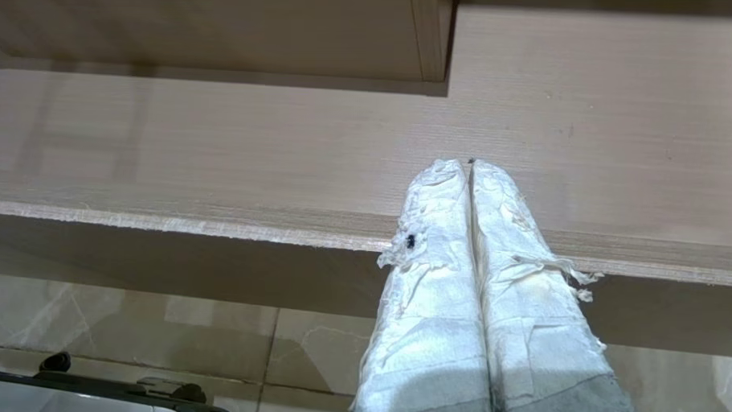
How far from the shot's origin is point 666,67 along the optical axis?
0.41 metres

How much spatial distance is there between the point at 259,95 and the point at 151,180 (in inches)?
4.57

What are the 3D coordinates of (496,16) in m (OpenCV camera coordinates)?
(0.116, -0.169, 0.459)

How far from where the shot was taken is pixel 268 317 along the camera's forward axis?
641 mm

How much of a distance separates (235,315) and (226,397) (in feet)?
0.30

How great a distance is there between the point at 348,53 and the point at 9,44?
12.40 inches

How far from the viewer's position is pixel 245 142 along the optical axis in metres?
0.46

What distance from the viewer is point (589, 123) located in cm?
41.0

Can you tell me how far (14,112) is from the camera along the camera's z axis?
50.8 cm

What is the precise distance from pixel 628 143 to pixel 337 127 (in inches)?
9.38

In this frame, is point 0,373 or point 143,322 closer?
point 0,373

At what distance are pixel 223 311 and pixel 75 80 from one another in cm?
29.7

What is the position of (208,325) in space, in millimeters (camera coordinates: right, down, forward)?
(-187, 143, 652)

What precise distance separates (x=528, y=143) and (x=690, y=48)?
0.16 meters

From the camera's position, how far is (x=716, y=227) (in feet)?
1.21

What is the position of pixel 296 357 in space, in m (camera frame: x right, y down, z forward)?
(-0.080, 0.175, 0.617)

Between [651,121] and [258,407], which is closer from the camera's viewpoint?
[651,121]

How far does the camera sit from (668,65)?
16.23 inches

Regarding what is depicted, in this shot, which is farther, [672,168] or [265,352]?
[265,352]

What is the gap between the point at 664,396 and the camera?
534 millimetres

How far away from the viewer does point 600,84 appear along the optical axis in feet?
1.37
